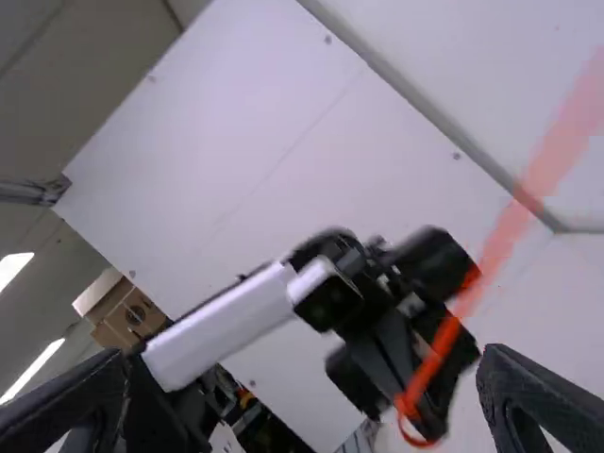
Prompt: The spot at pixel (214, 335) — depth in centimeters? Answer in JSON.
Response: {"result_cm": 33.4}

Prompt: The spot at pixel (27, 307) — depth in centimeters? Answer in JSON.
Response: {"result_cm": 313.1}

Prompt: The spot at pixel (547, 150) — depth in centimeters? Answer in JSON.
Response: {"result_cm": 70.4}

